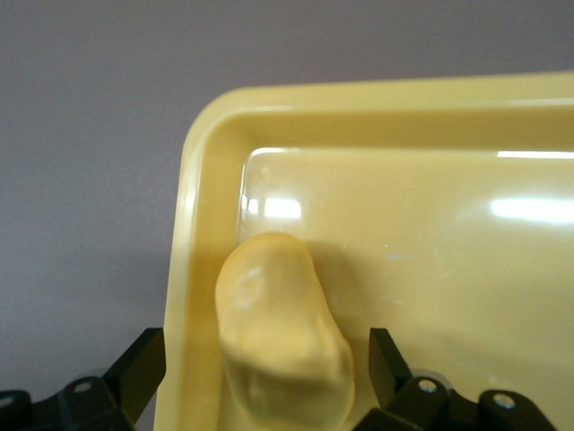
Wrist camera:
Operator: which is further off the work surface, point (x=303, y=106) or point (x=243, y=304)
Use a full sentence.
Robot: Of point (x=303, y=106) and point (x=243, y=304), point (x=243, y=304) is higher.
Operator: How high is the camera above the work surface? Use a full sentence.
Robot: The lens's height over the work surface is 0.190 m.
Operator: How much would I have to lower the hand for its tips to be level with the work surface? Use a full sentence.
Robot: The tool tip's height over the work surface is 0.035 m.
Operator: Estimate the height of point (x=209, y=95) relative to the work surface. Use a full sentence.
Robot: Measured up from the work surface, point (x=209, y=95) is at 0.000 m.
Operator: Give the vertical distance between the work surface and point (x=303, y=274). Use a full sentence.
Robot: Relative to the work surface, the height of point (x=303, y=274) is 0.023 m.
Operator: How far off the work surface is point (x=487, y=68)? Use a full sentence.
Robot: Point (x=487, y=68) is 0.000 m above the work surface.
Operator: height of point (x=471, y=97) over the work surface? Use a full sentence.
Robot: Measured up from the work surface, point (x=471, y=97) is at 0.020 m.
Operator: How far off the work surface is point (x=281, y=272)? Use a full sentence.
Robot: Measured up from the work surface, point (x=281, y=272) is at 0.032 m.
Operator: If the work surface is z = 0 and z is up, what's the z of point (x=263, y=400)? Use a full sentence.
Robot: Point (x=263, y=400) is 0.034 m above the work surface.
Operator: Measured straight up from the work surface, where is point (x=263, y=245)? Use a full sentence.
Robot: Measured up from the work surface, point (x=263, y=245) is at 0.030 m.
